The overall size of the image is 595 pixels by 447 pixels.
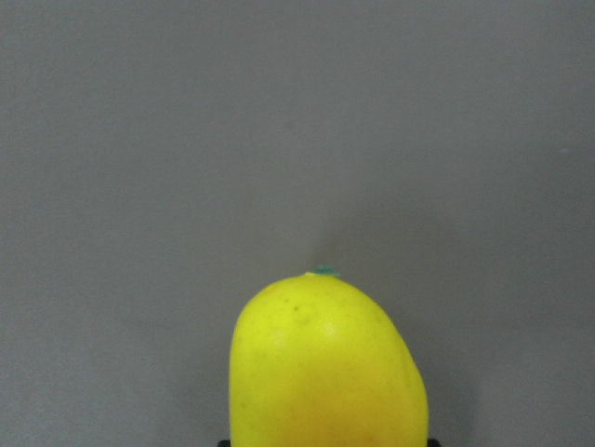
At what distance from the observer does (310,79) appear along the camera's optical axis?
0.609 feet

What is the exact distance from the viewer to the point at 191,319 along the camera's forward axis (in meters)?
0.187

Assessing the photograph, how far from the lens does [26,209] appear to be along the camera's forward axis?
18.4 cm

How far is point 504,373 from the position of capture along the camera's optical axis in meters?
0.190

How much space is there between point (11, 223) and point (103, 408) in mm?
89

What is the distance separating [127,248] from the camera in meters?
0.186

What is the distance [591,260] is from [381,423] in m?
0.129

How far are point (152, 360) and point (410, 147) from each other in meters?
0.146

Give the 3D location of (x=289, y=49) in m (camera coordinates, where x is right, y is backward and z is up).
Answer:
(-0.003, -0.185, 0.075)

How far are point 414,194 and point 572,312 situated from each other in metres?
0.088

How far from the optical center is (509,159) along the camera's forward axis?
7.43 inches

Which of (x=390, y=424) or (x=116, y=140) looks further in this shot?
(x=116, y=140)

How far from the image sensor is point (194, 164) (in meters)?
0.185

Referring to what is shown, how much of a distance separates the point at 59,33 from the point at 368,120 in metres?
0.136

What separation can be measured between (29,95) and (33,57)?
0.64 inches

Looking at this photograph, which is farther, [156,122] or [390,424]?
[156,122]

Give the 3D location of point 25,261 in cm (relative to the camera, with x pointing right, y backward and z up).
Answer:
(-11.7, -18.5, -1.5)

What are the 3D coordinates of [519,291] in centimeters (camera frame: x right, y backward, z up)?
(9.8, -19.0, -2.9)

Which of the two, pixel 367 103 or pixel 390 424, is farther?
pixel 367 103

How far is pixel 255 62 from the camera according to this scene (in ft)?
0.606

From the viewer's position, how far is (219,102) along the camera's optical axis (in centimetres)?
18.5
